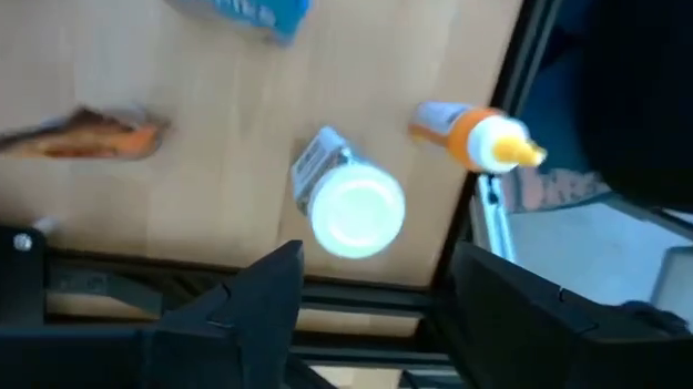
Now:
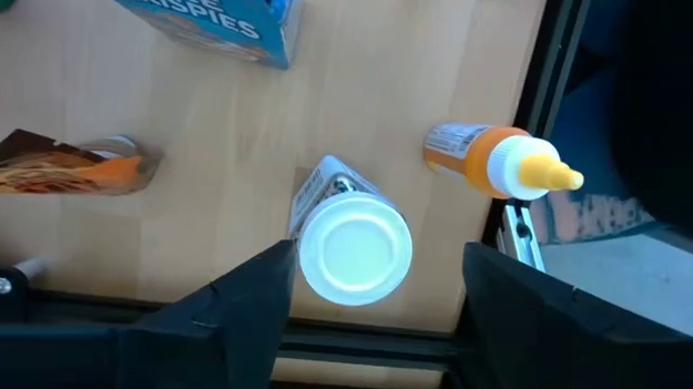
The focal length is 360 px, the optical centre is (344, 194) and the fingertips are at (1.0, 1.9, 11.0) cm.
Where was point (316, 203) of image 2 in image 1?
[321, 173]
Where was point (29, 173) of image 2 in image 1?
[69, 141]
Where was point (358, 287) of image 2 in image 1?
[359, 242]
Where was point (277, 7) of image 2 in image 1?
[300, 3]
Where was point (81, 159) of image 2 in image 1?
[117, 130]
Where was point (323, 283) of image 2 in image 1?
[331, 240]
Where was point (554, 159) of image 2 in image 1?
[524, 138]
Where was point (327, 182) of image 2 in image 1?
[330, 154]
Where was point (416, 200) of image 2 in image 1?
[402, 166]
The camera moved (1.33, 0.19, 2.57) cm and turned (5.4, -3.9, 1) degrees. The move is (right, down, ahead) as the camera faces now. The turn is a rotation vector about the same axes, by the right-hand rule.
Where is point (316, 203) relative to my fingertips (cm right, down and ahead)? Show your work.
In image 1: (321, 173)
Lens distortion: small
Without the rotation = (321, 173) rotated by (-5.4, 3.9, -1) degrees = (345, 207)
Parallax in x = 345 - 316 = 29 px
Pixels from centre = 345 - 344 = 1 px
Depth = (focal length * move right - pixels from centre * move ahead) / parallax = (360 * 1.33 - 1 * 2.57) / 29 = (478.8 - 2.57) / 29 = 476.23 / 29 = 16.4 cm
Right of the camera = (x - centre x) * depth / focal length = (316 - 344) * 16.4 / 360 = -1.3 cm
Down from the camera = (y - centre y) * depth / focal length = (203 - 194) * 16.4 / 360 = 0.4 cm
From the fingertips = (right, down, depth) - fingertips = (-1.3, 0.4, 16.4) - (1.0, 1.9, 11.0) = (-2.3, -1.5, 5.4) cm
If I closed now, would that point be between the fingertips? no
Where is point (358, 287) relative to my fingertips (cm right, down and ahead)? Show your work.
In image 1: (359, 242)
Lens distortion: small
Without the rotation = (359, 242) rotated by (-5.4, 3.9, -1) degrees = (385, 277)
Parallax in x = 385 - 358 = 27 px
Pixels from centre = 385 - 344 = 41 px
Depth = (focal length * move right - pixels from centre * move ahead) / parallax = (360 * 1.33 - 41 * 2.57) / 27 = (478.8 - 105.37) / 27 = 373.43 / 27 = 13.8 cm
Right of the camera = (x - centre x) * depth / focal length = (358 - 344) * 13.8 / 360 = 0.5 cm
Down from the camera = (y - centre y) * depth / focal length = (287 - 194) * 13.8 / 360 = 3.6 cm
From the fingertips = (right, down, depth) - fingertips = (0.5, 3.6, 13.8) - (1.0, 1.9, 11.0) = (-0.5, 1.7, 2.8) cm
If I closed now, would that point be between the fingertips? no
